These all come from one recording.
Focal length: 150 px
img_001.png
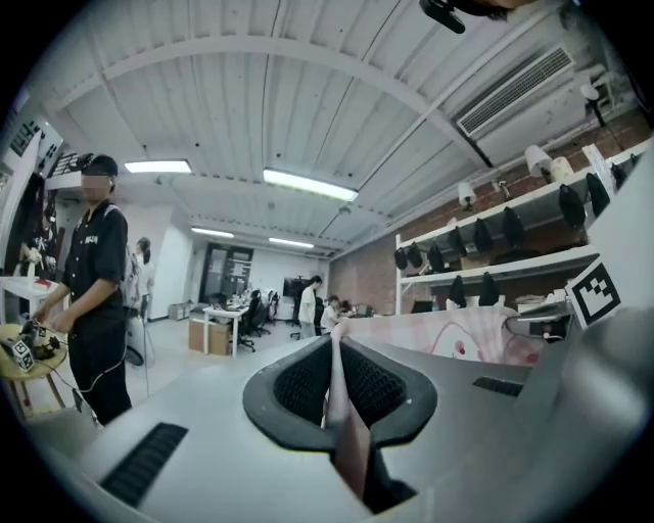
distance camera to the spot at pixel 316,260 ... 16.8 feet
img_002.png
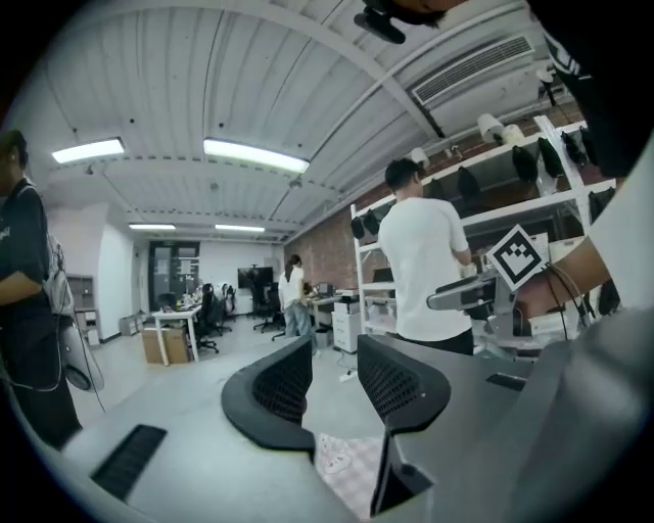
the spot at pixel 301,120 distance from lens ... 4.5 feet
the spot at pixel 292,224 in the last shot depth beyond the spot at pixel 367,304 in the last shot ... 9.1 feet
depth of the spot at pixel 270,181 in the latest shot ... 7.6 feet
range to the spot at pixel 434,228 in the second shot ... 1.9 feet
